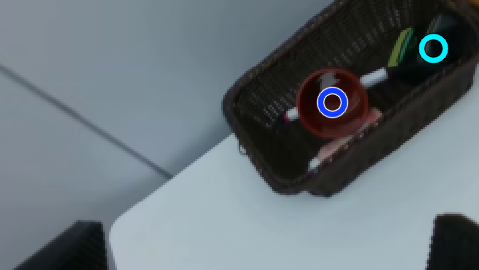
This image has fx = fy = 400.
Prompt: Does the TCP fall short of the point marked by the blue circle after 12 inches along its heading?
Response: Yes.

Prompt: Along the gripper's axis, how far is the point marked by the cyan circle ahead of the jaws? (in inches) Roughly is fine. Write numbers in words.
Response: Fifteen inches.

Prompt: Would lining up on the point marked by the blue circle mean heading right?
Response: Yes.

